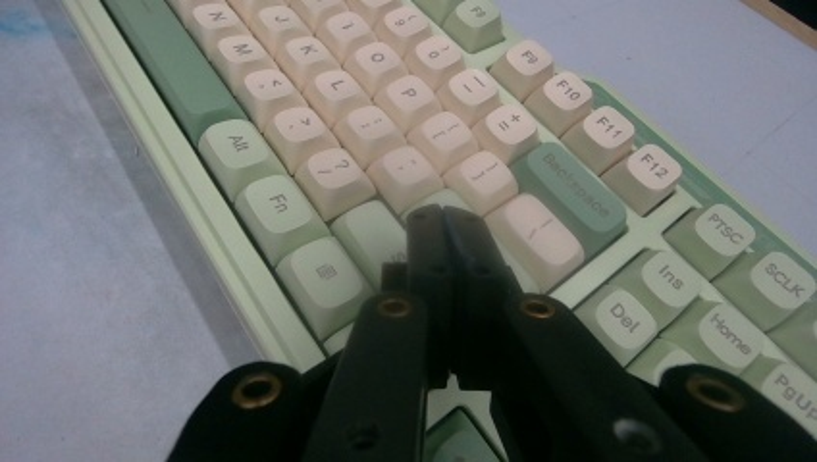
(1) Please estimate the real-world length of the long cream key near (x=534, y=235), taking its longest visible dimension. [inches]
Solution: 1.0 inches
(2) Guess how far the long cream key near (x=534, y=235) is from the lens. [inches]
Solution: 4.6 inches
